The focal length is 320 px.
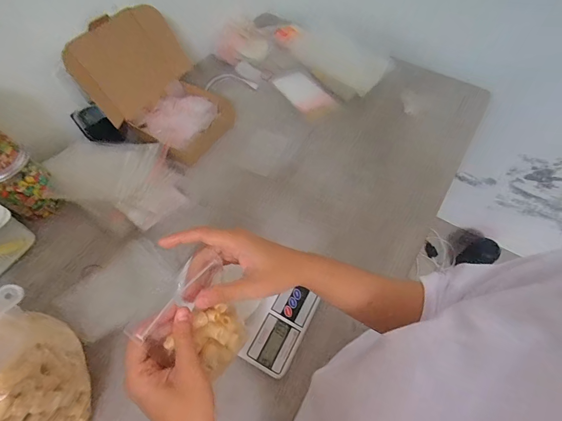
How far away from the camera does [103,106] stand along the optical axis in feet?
2.101

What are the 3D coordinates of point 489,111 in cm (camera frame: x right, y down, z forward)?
(61.6, -29.3, 95.4)

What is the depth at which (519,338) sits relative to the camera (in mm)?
209

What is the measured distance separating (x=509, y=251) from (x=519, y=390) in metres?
1.409

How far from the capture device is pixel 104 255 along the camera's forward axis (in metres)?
0.565

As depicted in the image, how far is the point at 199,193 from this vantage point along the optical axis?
2.097ft

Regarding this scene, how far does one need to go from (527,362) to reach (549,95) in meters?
0.959

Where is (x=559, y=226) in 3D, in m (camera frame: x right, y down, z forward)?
(1.019, 0.057, 1.182)

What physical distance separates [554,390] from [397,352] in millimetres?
111

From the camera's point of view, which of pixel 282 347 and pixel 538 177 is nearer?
pixel 282 347

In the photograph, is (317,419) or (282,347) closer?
(317,419)

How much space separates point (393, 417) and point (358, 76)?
942mm

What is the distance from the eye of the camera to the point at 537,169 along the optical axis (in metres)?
1.081

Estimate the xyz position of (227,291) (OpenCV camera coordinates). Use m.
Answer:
(-0.049, 0.074, 0.296)

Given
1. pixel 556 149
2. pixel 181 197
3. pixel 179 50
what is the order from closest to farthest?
pixel 181 197
pixel 179 50
pixel 556 149

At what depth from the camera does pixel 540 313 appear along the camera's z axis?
0.214 meters

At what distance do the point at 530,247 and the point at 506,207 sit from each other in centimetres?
20.8

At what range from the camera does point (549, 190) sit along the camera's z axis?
1117mm

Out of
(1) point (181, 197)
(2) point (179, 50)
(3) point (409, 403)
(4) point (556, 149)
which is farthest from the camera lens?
(4) point (556, 149)

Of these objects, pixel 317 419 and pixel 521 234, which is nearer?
pixel 317 419

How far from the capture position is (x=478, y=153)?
1.118 meters

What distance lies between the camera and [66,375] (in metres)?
0.375

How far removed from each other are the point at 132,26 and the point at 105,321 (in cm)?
56.8
